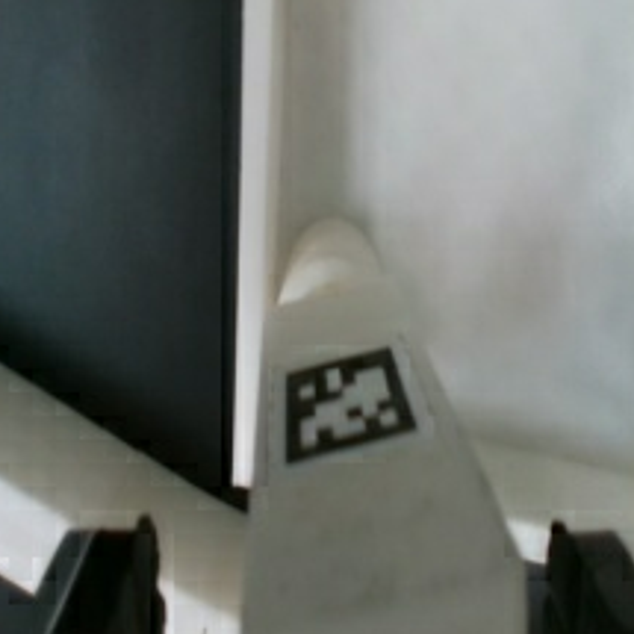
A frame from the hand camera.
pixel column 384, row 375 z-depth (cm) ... 8.1
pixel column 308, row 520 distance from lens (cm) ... 6.0
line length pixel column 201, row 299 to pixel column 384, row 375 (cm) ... 8.9
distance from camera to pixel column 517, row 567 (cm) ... 5.1
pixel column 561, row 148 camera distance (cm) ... 13.6
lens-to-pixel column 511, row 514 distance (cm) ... 14.0
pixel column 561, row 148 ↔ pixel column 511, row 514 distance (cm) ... 6.2
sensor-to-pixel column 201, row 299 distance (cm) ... 15.5
